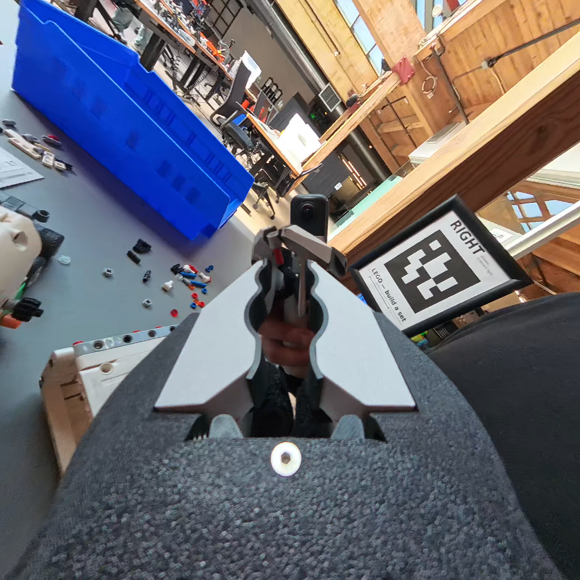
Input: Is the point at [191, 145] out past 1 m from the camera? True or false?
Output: False.
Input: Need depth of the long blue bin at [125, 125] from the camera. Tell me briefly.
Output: 0.305 m.
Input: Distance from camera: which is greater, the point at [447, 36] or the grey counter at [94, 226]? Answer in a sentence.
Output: The farther one is the point at [447, 36].
